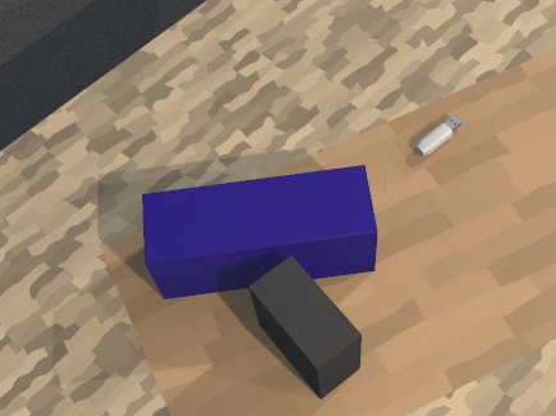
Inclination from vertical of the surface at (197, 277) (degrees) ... 0 degrees
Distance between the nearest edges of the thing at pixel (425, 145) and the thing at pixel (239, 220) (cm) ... 6.2 cm
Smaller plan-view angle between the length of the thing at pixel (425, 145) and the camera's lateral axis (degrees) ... 40 degrees
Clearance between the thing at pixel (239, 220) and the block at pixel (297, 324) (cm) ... 1.1 cm
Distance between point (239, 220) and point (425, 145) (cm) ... 16.3 cm
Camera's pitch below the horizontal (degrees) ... 60 degrees
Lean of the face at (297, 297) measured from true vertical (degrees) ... 90 degrees
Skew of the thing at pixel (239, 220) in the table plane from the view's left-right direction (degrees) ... 6 degrees
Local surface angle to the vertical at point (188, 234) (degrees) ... 90 degrees
